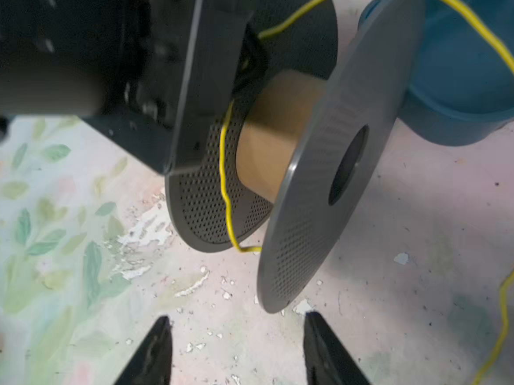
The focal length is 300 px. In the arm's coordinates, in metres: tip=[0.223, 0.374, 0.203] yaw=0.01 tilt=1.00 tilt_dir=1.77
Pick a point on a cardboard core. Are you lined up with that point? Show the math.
Cardboard core: at (276, 130)
Going straight down, the gripper lands at: (294, 332)
Offset right in the image ≈ 0.015 m, after correcting for the viewing angle (in raw pixels, the point is left of the landing spot)
Offset up in the image ≈ 0.095 m
Image right, in the arm's axes = (cos(yaw), sin(yaw)) = (cos(0.01), sin(0.01)) = (1.000, 0.010)
Image up, in the arm's axes = (-sin(yaw), cos(yaw)) = (-0.010, 1.000)
Move = offset right · image right + offset up · image up = 0.015 · (1.000, 0.010) + 0.095 · (-0.010, 1.000) = (0.014, 0.095) m
Goal = tip + move = (0.223, 0.374) + (0.014, 0.095) = (0.237, 0.469) m
Distance to move = √(0.014² + 0.095²) = 0.096 m
Lined up (within 0.02 m)? 0.096 ≥ 0.02, so no
